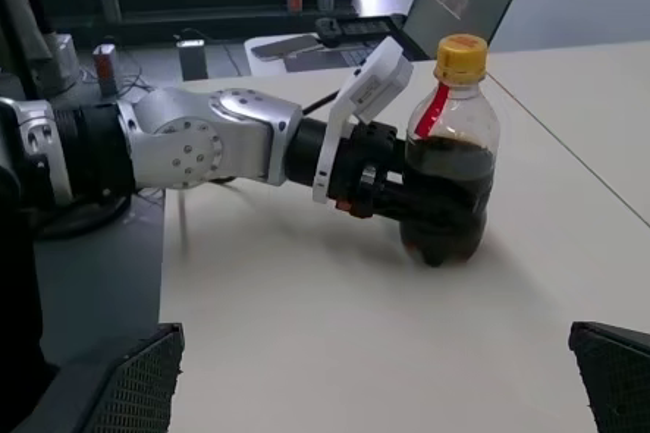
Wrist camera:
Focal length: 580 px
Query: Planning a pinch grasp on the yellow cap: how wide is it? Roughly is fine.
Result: 30 millimeters.
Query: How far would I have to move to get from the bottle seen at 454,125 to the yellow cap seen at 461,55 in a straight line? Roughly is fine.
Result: 43 millimeters.
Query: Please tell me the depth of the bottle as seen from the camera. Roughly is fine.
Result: 374 millimeters.
